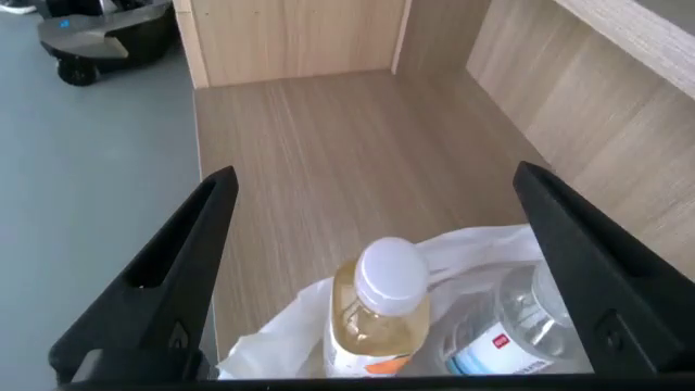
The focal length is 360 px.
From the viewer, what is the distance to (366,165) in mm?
426

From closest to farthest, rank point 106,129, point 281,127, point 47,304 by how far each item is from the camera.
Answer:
1. point 281,127
2. point 47,304
3. point 106,129

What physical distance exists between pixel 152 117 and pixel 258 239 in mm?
1153

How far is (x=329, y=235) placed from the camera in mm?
363

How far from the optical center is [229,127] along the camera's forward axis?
1.457 feet

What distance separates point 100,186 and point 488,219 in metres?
1.159

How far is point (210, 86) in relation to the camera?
1.695ft

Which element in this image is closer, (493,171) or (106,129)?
(493,171)

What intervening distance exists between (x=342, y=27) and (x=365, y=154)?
207mm

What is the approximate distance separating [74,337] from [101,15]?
66.19 inches

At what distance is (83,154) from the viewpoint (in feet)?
3.807

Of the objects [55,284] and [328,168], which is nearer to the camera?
[328,168]

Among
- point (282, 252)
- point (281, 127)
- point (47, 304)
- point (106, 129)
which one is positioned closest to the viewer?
point (282, 252)

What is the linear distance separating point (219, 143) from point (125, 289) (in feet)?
1.222

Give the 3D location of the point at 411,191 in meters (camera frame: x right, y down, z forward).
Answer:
(0.075, -0.001, 0.408)

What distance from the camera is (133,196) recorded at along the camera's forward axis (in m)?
1.083

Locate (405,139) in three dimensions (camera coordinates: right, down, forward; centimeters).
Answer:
(7.8, -6.9, 46.1)

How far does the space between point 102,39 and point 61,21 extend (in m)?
0.128

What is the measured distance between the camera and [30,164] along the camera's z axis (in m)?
1.123

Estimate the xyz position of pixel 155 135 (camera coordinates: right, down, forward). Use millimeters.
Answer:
(-664, -199, 1229)

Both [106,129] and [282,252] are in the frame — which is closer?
[282,252]

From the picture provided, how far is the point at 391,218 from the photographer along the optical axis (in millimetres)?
383

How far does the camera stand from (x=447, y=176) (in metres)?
0.428
